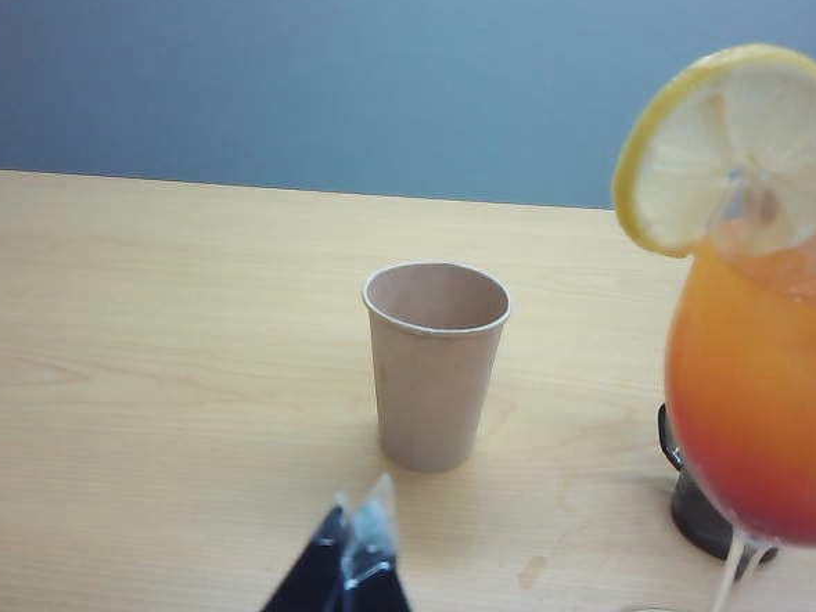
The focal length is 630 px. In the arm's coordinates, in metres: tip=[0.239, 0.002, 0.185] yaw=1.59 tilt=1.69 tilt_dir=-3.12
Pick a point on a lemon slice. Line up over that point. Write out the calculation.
Lemon slice: pixel (741, 133)
Where the gripper would land: below the picture
Error right in the picture ≈ 0.088 m
Error up in the picture ≈ 0.080 m
Picture right, in the arm's axes = (cos(yaw), sin(yaw)) = (cos(1.59), sin(1.59)) = (-0.019, 1.000)
Picture up, in the arm's axes = (-sin(yaw), cos(yaw)) = (-1.000, -0.019)
Move = error right * picture right + error up * picture up = 0.088 * (-0.019, 1.000) + 0.080 * (-1.000, -0.019) = (-0.082, 0.086) m
Goal = tip + move = (0.239, 0.002) + (-0.082, 0.086) = (0.157, 0.088) m
Length of the move = sqrt((-0.082)^2 + 0.086^2) = 0.119 m
Lined up already (within 0.02 m)? 0.119 >= 0.02, so no
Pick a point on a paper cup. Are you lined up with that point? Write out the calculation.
Paper cup: pixel (437, 313)
Where the gripper would land: below the picture
Error right in the picture ≈ 0.024 m
Error up in the picture ≈ 0.244 m
Picture right, in the arm's axes = (cos(yaw), sin(yaw)) = (cos(1.59), sin(1.59)) = (-0.019, 1.000)
Picture up, in the arm's axes = (-sin(yaw), cos(yaw)) = (-1.000, -0.019)
Move = error right * picture right + error up * picture up = 0.024 * (-0.019, 1.000) + 0.244 * (-1.000, -0.019) = (-0.244, 0.019) m
Goal = tip + move = (0.239, 0.002) + (-0.244, 0.019) = (-0.005, 0.021) m
Length of the move = sqrt((-0.244)^2 + 0.019^2) = 0.245 m
Lined up (within 0.02 m)? 0.245 >= 0.02, so no
